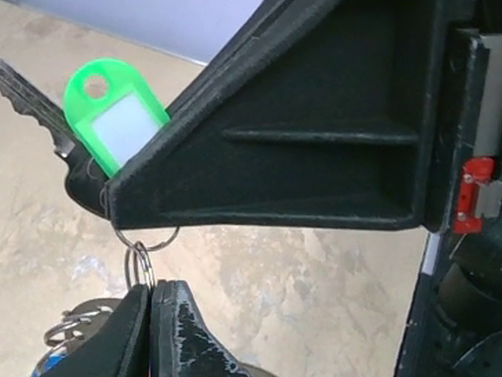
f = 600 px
**How wide is the green tag, so I know how far to open the claw?**
2.2 centimetres.

**Let me check the distance from the dark key blade at <26, 98> to the green tag at <116, 116>.**
2.3 centimetres.

